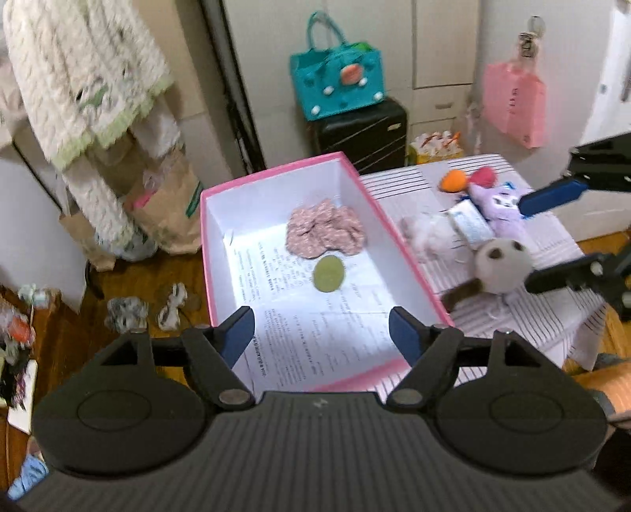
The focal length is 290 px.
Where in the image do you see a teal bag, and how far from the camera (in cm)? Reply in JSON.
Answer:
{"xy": [336, 84], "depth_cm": 85.4}

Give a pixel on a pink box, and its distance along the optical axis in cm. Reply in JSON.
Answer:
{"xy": [376, 212], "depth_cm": 33.4}

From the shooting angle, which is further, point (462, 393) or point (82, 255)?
point (82, 255)

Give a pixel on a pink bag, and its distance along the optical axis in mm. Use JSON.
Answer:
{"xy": [512, 104], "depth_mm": 853}

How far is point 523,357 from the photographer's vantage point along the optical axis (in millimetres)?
71

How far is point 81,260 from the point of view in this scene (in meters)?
1.110

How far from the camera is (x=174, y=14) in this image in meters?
0.712

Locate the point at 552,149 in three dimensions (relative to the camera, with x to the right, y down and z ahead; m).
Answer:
(0.862, -0.342, 0.782)

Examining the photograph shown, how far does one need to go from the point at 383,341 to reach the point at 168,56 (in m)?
1.149

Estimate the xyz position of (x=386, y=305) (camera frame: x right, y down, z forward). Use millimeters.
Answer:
(89, 81, 367)

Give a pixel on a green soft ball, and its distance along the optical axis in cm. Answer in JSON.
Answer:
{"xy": [328, 273], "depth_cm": 39.1}

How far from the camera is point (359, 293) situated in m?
0.383

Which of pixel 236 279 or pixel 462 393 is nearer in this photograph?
pixel 462 393

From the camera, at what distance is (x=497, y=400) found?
5.0 cm

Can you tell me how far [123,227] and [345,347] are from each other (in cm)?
78.6

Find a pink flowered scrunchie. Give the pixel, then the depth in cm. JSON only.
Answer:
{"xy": [325, 228], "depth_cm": 41.1}

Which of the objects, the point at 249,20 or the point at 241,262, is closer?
the point at 241,262

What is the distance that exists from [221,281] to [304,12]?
3.065 ft

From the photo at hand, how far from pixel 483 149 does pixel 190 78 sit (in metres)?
1.342

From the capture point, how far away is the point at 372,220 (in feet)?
1.165

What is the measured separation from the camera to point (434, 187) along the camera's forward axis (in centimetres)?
50.2

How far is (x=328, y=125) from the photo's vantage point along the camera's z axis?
930mm

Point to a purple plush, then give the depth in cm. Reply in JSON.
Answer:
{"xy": [499, 205], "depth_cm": 39.4}
